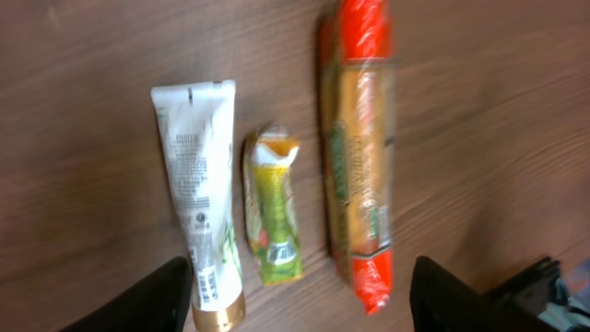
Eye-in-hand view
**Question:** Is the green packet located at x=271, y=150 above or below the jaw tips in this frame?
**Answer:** Above.

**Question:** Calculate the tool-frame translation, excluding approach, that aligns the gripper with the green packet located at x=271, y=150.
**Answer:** 2.0 cm left, 2.4 cm down.

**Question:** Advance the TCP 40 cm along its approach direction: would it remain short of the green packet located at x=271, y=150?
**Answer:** Nope.

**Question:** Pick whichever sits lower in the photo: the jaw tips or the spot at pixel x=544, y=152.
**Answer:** The jaw tips.

